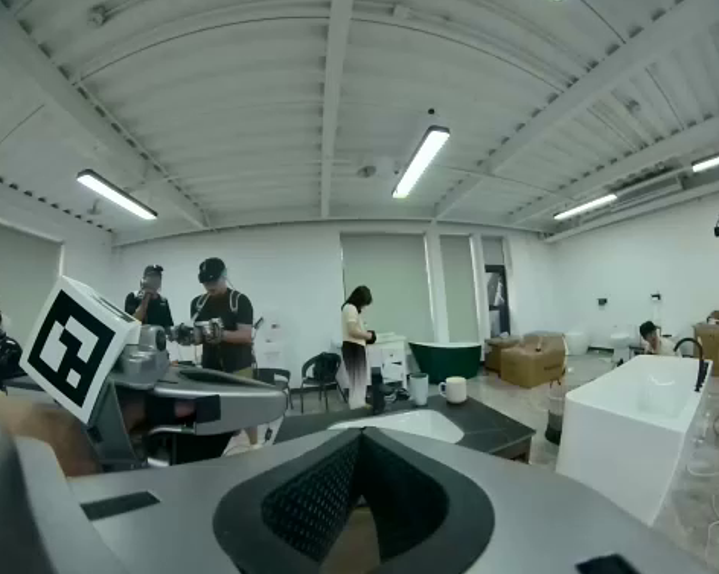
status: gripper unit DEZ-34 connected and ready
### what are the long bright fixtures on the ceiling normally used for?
they're used to light up the room.

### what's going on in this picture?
a wide-angle view from a robot or gripper camera shows a bright white room with several people, bathtubs, cardboard boxes and a dark table with mugs on it.

### I'm trying to figure out how much farther back the surface at 492,370 is than the surface at 165,419. Any idea (metres)? Return JSON.
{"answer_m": 3.33}

### How far do you reckon the surface at 440,213 is from the mug @ 456,392 (metres)? Return JSON.
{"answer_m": 3.45}

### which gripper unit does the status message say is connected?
the connected gripper unit is DEZ-34.

### The mug @ 456,392 or the surface at 500,370: which one is nearer the camera? Return JSON.
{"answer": "mug @ 456,392"}

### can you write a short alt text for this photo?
fisheye view of people working in a white room with tubs, boxes and a dark table.

### What's the camera depth reading for the surface at 404,165 (metres)? Return JSON.
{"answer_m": 2.46}

